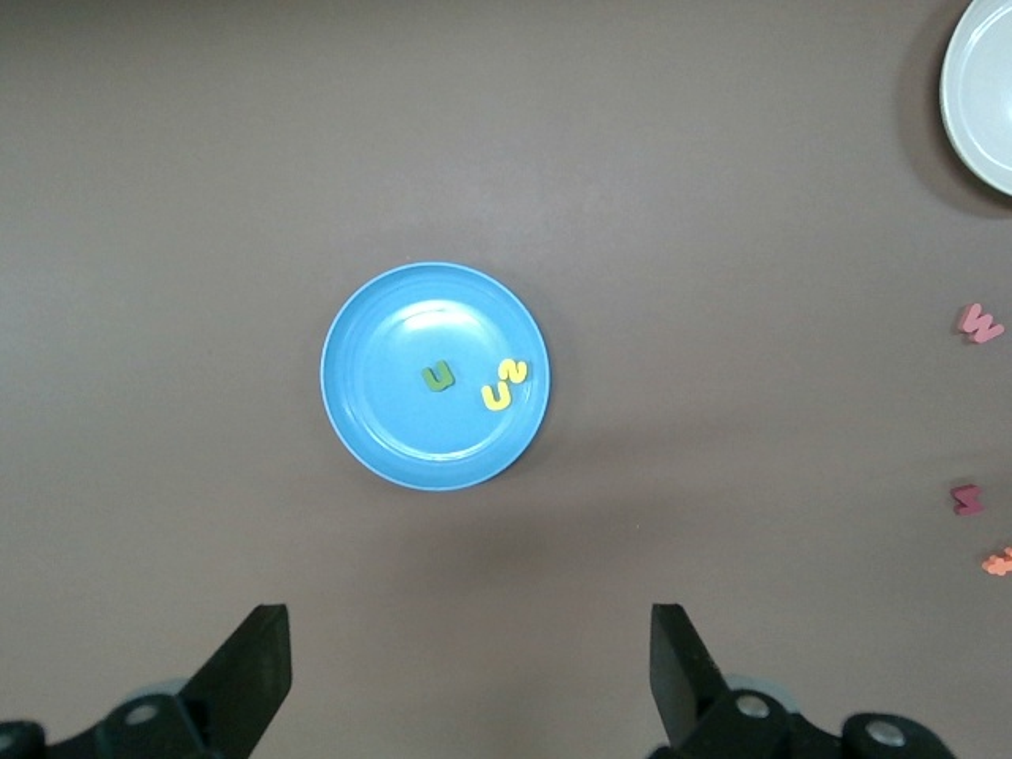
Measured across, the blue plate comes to 7.9 in.
